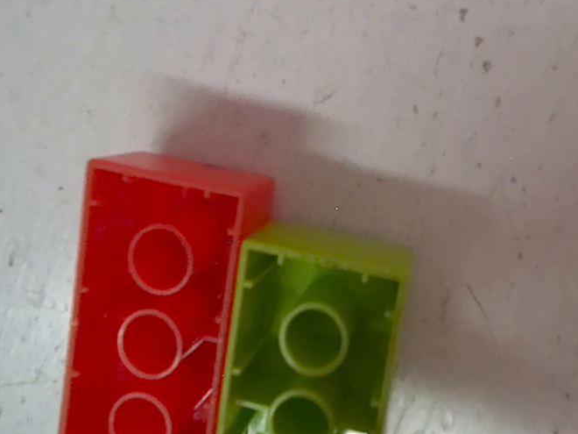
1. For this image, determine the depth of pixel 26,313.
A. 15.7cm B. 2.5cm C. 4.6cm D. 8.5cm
A
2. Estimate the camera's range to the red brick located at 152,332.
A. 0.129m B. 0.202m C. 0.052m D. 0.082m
A
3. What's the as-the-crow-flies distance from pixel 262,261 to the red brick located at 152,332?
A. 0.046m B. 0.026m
B
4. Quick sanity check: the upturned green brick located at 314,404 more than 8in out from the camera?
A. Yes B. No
B
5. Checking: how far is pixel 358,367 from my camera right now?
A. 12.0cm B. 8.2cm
A
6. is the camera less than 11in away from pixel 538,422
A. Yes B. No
A
